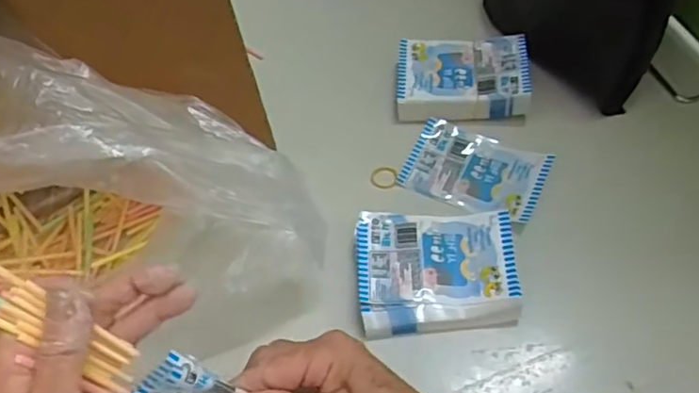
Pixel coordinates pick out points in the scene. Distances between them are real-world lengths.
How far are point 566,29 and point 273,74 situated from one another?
253 millimetres

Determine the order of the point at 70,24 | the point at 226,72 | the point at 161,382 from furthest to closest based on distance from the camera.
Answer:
the point at 226,72 → the point at 70,24 → the point at 161,382

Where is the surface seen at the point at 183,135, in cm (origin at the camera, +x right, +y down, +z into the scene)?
(-8.4, -3.1, 30.4)

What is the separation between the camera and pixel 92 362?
295 mm

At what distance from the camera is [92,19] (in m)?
0.350

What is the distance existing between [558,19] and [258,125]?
25.6cm

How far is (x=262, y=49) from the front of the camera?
0.574m

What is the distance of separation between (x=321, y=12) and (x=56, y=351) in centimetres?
42.9

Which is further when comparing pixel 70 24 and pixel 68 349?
pixel 70 24

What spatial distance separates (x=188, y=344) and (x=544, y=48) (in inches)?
14.24

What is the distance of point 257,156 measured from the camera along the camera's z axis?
1.072ft

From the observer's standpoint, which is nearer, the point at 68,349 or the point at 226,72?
the point at 68,349

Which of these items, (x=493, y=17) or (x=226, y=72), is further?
(x=493, y=17)

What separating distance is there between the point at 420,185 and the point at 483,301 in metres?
0.112

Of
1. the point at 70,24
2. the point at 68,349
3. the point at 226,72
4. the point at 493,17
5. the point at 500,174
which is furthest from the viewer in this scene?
the point at 493,17

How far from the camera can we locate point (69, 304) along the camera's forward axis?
0.890 ft

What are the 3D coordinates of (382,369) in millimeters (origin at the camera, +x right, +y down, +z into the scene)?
(18, 92, 323)

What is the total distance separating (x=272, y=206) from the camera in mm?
344

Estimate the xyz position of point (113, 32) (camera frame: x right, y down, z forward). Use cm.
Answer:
(-14.0, -9.7, 35.7)

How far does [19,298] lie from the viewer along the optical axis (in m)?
0.277

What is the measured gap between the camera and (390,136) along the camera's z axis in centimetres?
50.3

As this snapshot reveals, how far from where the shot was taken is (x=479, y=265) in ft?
1.358

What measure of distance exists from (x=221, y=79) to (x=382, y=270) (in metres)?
0.166
